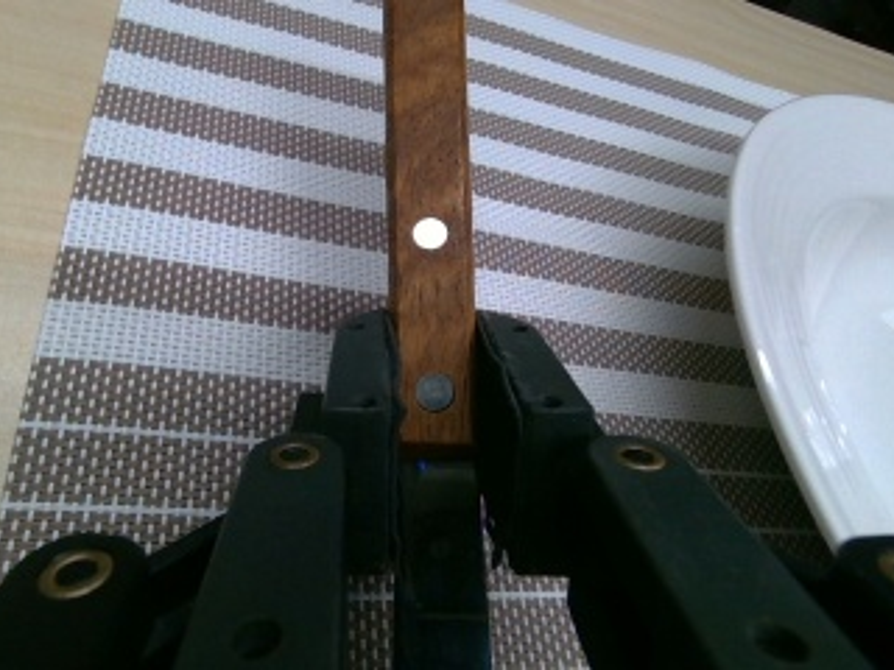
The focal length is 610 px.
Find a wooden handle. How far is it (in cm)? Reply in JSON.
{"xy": [428, 191], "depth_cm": 9.8}
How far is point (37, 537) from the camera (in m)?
0.089
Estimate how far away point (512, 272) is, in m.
0.147
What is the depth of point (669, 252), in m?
0.171
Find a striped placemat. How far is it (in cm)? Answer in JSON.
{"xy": [224, 255], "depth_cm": 12.3}
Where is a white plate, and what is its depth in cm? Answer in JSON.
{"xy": [853, 177], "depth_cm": 16.3}
